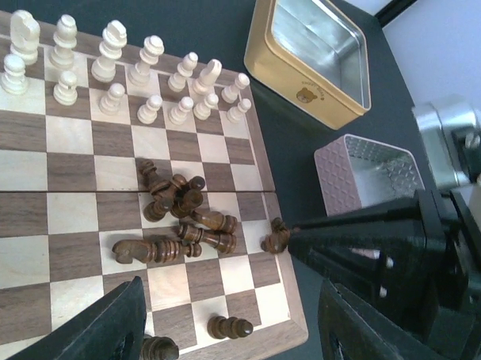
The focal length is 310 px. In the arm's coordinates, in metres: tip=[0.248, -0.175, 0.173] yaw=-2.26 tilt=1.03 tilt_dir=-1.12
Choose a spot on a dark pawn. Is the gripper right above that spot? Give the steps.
Dark pawn: pixel (222, 327)
Going straight down, the gripper lands at: (113, 319)
Gap right in the picture ≈ 0.073 m
Gap up in the picture ≈ -0.004 m
Picture right, in the arm's axes = (cos(yaw), sin(yaw)) = (cos(-2.26), sin(-2.26)) = (-0.636, -0.772)
Picture up, in the arm's axes = (-sin(yaw), cos(yaw)) = (0.772, -0.636)
Move = gap right * picture right + gap up * picture up = 0.073 * (-0.636, -0.772) + (-0.004) * (0.772, -0.636) = (-0.050, -0.054) m
New position = tip + move = (0.248, -0.175) + (-0.050, -0.054) = (0.198, -0.229) m
Distance to move = sqrt((-0.050)^2 + (-0.054)^2) = 0.074 m
Lined up (within 0.02 m)? 0.074 >= 0.02, so no
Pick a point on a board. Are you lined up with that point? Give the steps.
Board: pixel (45, 239)
Going straight down, the gripper lands at: (113, 319)
Gap right in the picture ≈ -0.050 m
Gap up in the picture ≈ 0.045 m
Picture right, in the arm's axes = (cos(yaw), sin(yaw)) = (cos(-2.26), sin(-2.26)) = (-0.636, -0.772)
Picture up, in the arm's axes = (-sin(yaw), cos(yaw)) = (0.772, -0.636)
Move = gap right * picture right + gap up * picture up = -0.050 * (-0.636, -0.772) + 0.045 * (0.772, -0.636) = (0.067, 0.010) m
New position = tip + move = (0.248, -0.175) + (0.067, 0.010) = (0.315, -0.165) m
Distance to move = sqrt(0.067^2 + 0.010^2) = 0.068 m
Lined up (within 0.02 m)? 0.068 >= 0.02, so no
